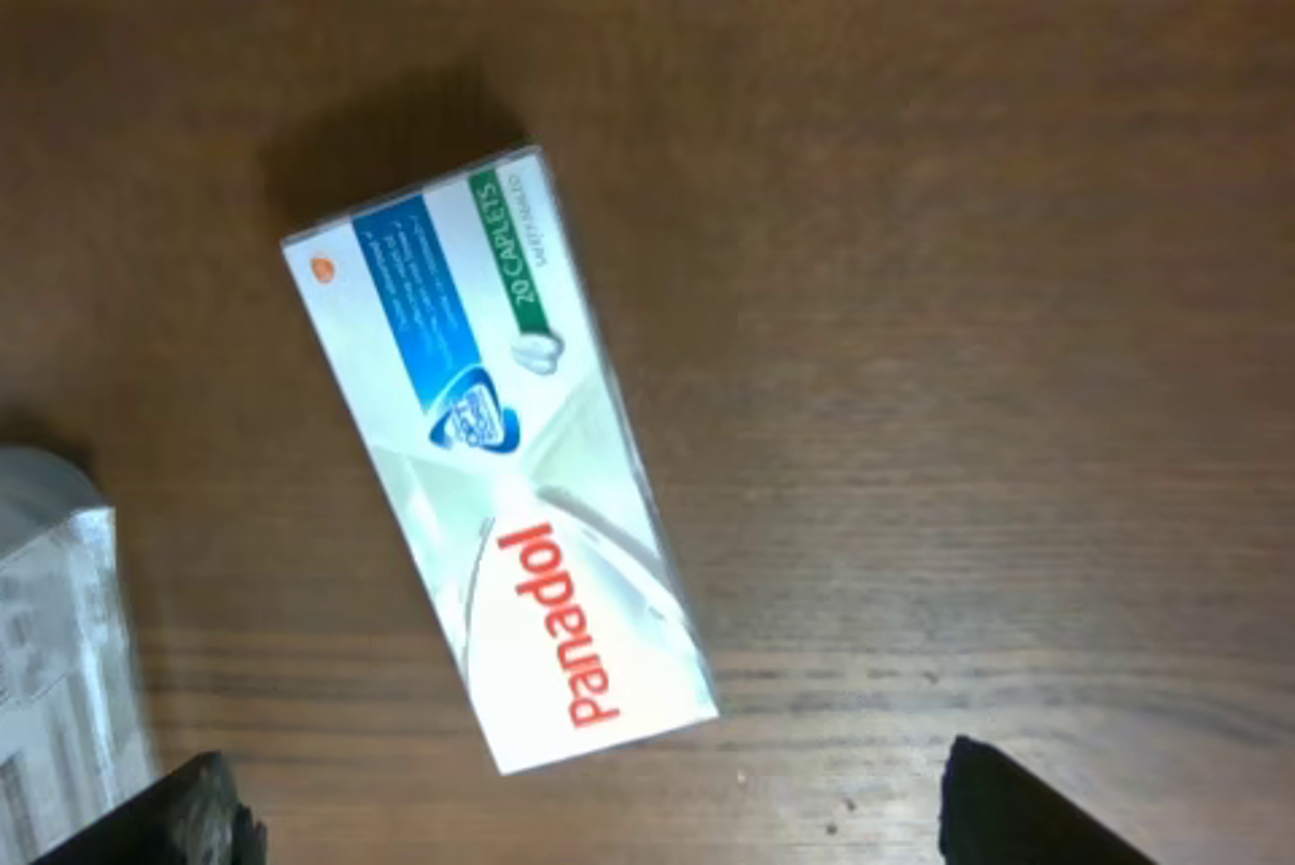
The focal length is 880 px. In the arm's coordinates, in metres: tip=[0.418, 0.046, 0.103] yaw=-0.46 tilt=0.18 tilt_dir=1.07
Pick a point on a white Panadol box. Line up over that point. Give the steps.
White Panadol box: at (437, 278)
Going straight down, the gripper lands at: (556, 551)
Gap right in the image ~ -0.022 m
Gap up in the image ~ 0.054 m
Image right, in the arm's axes = (cos(yaw), sin(yaw)) = (cos(-0.46), sin(-0.46)) = (0.896, -0.444)
Image up, in the arm's axes = (-sin(yaw), cos(yaw)) = (0.444, 0.896)
Move = gap right * image right + gap up * image up = -0.022 * (0.896, -0.444) + 0.054 * (0.444, 0.896) = (0.004, 0.058) m
New position = tip + move = (0.418, 0.046) + (0.004, 0.058) = (0.422, 0.104) m
Length of the move = sqrt(0.004**2 + 0.058**2) = 0.058 m
Already lined up (within 0.02 m)? 0.058 >= 0.02, so no
